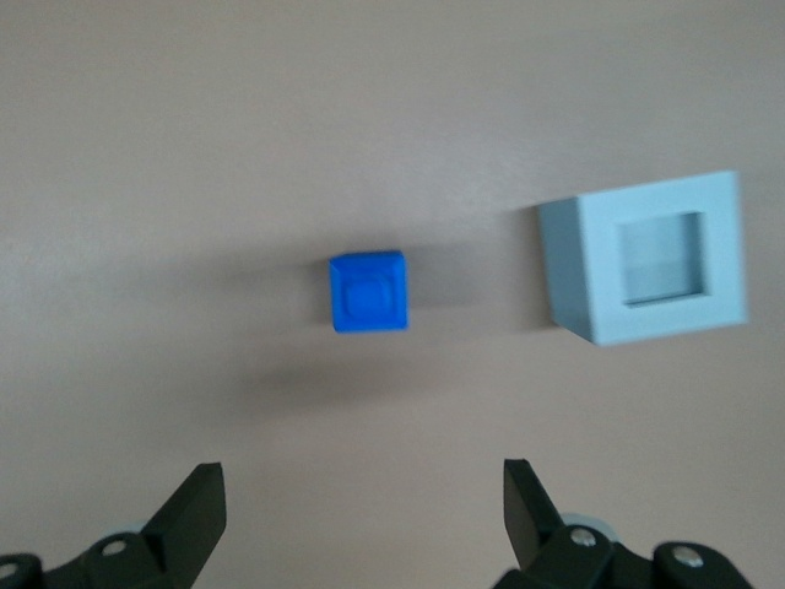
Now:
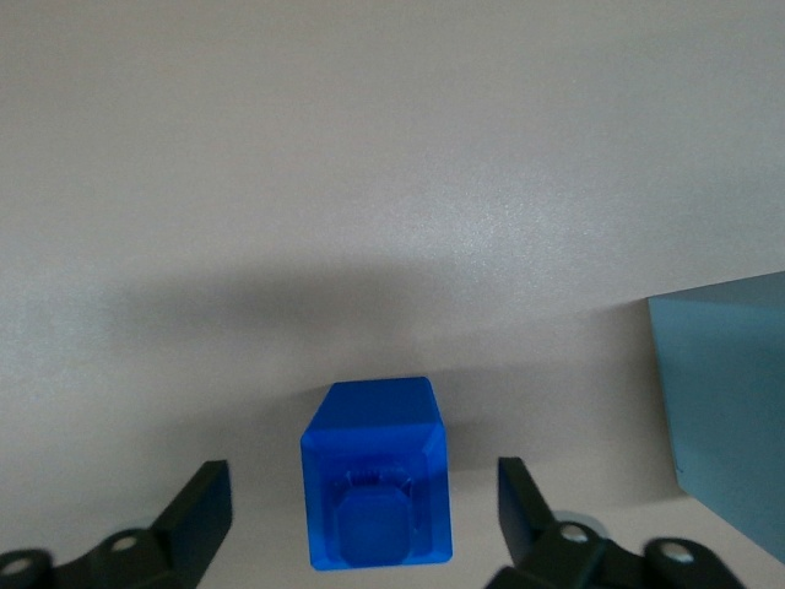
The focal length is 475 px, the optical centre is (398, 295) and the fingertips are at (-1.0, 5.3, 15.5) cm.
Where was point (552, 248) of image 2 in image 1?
[479, 172]
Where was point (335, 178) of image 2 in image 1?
[345, 122]
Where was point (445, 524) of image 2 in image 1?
[402, 308]
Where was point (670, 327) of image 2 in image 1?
[546, 219]
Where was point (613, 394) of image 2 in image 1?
[514, 263]
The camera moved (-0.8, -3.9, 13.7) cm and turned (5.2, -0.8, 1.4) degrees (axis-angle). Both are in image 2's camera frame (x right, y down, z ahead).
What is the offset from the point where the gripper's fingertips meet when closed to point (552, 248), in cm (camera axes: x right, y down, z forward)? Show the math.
In image 1: (479, 172)
Lens distortion: small
Without the rotation = (479, 172) rotated by (-5.2, 0.8, -1.4) degrees = (482, 215)
Shift in x = 482 - 552 = -70 px
Pixels from centre = 482 - 398 = 84 px
Depth = (focal length × move right - pixels from centre × move ahead) / shift = (475 × (-0.8) - 84 × 13.7) / (-70) = (-380 - 1150.8) / (-70) = -1530.8 / (-70) = 21.9 cm
Right of the camera = (x - centre x) × depth / focal length = (552 - 398) × 21.9 / 475 = 7.1 cm
Down from the camera = (y - centre y) × depth / focal length = (248 - 295) × 21.9 / 475 = -2.2 cm
Offset = (right, down, depth) - fingertips = (7.1, -2.2, 21.9) - (-1.0, 5.3, 15.5) = (8.1, -7.5, 6.4) cm
Between the fingers? no
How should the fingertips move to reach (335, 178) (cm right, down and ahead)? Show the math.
In image 1: (345, 122)
Lens distortion: small, but the parallax is too slight for a reliable depth
Depth by eye ≈ 21.3 cm
Right of the camera = (x - centre x) × depth / focal length = (335 - 398) × 21.3 / 475 = -2.8 cm
Down from the camera = (y - centre y) × depth / focal length = (178 - 295) × 21.3 / 475 = -5.2 cm
Offset = (right, down, depth) - fingertips = (-2.8, -5.2, 21.3) - (-1.0, 5.3, 15.5) = (-1.8, -10.5, 5.8) cm
Between the fingers? no
